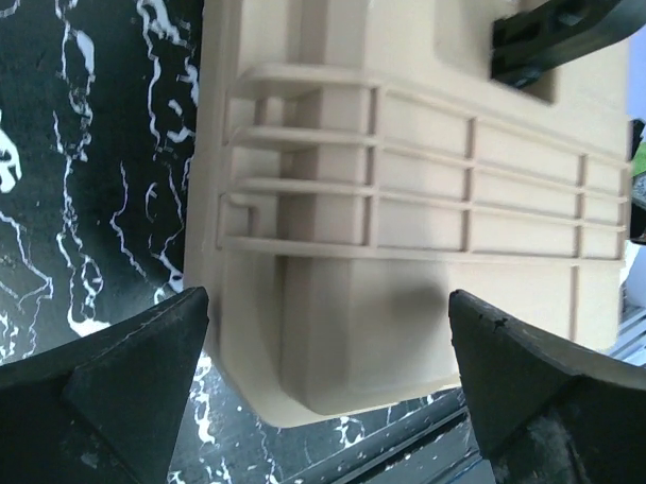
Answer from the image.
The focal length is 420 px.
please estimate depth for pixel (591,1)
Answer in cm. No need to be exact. That's 16 centimeters.
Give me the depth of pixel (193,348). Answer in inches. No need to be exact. It's roughly 5 inches from the lens.
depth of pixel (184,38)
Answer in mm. Approximately 311 millimeters.
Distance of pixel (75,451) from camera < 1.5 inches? nope
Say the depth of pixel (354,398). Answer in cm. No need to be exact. Depth: 14 centimeters.
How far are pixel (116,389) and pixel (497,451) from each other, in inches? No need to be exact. About 4 inches apart.
